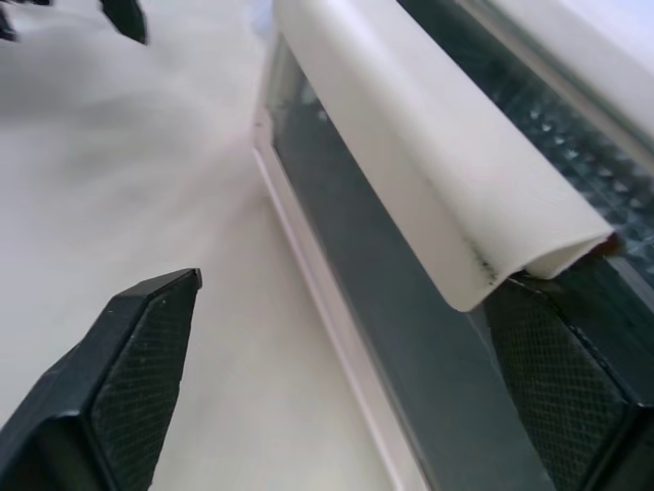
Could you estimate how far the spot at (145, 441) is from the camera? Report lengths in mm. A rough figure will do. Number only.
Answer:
69
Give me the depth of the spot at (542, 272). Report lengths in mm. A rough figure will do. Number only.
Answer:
76
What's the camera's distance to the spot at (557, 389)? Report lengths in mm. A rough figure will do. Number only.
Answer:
67
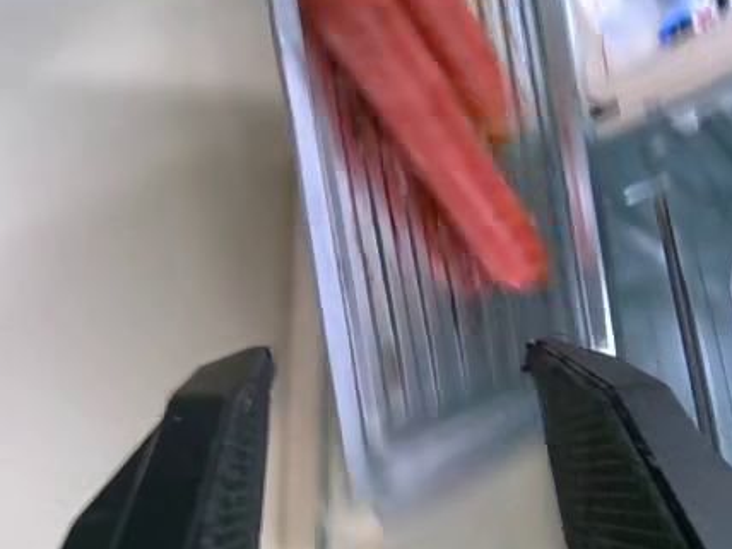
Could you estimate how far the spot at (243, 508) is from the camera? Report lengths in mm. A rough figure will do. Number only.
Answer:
73
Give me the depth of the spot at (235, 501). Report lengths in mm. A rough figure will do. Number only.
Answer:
71
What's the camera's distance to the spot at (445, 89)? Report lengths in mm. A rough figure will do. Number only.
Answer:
164
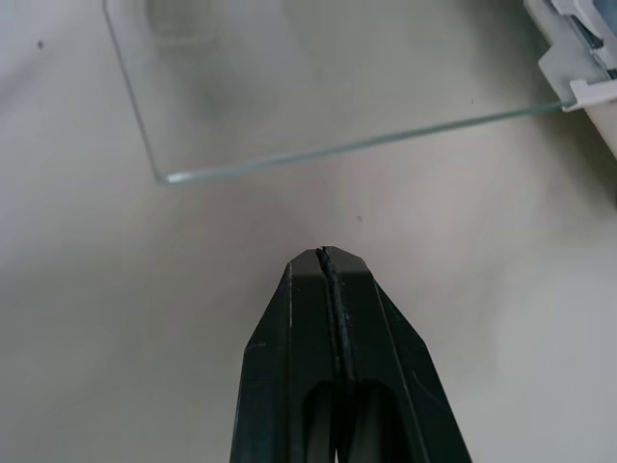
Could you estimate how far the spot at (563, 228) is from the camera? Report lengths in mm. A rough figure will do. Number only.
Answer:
127
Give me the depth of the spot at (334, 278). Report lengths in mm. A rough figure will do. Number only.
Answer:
74
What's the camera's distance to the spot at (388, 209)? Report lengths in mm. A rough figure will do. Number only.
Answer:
113
